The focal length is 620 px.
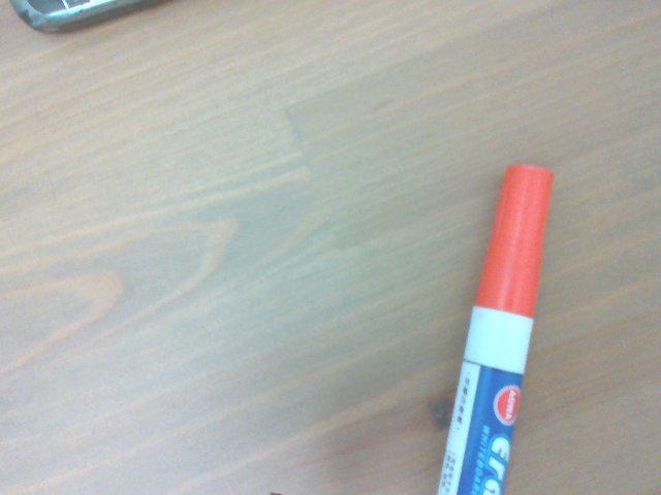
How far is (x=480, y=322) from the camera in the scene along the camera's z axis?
166mm

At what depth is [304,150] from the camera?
18.7cm

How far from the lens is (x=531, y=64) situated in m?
0.188

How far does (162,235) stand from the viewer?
18.5cm

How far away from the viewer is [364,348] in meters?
0.180

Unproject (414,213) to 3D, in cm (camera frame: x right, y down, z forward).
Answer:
(2.5, -1.0, 18.4)

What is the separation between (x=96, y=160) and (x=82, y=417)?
0.075 m

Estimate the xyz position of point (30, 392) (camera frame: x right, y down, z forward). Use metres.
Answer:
(-0.086, 0.041, 0.181)

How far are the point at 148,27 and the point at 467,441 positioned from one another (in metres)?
0.152

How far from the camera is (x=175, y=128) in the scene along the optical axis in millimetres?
189

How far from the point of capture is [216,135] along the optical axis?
0.189 metres

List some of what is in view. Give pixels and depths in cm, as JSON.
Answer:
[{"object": "red cap", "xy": [515, 242], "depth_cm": 16.8}]

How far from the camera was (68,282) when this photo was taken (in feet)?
0.606

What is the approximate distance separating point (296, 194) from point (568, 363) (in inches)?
3.60

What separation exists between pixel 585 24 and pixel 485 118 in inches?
1.63
